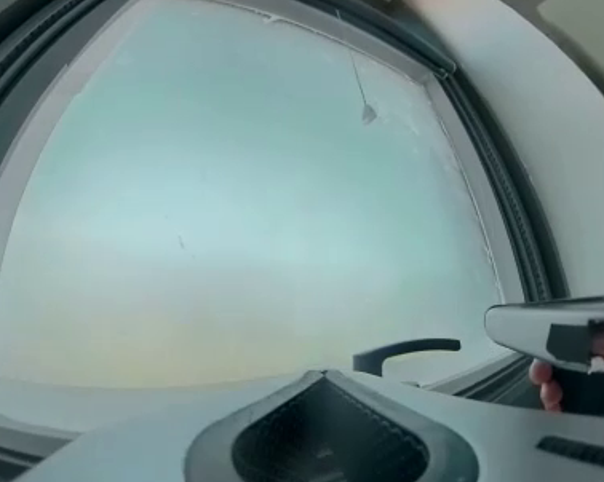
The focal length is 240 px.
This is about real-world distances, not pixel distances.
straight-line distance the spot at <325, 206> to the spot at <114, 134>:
25.6 cm
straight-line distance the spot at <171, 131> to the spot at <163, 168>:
5.4 cm
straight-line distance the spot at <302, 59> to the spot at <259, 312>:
46.7 cm
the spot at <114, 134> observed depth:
22.1 cm
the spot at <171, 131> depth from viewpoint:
25.0 cm
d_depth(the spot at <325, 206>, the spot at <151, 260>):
9.8 cm
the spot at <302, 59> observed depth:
41.5 cm
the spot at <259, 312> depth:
21.3 cm
